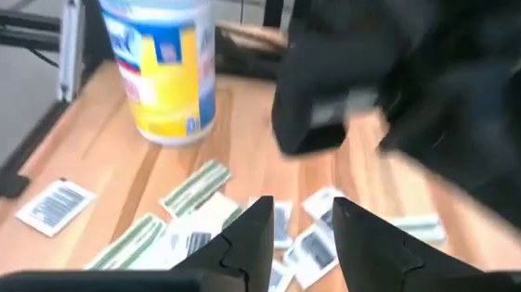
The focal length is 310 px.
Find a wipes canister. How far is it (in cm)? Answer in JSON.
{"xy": [160, 24], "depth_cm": 25.0}
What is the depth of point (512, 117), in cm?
11.5
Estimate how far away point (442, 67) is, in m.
0.12
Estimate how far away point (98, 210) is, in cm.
30.1
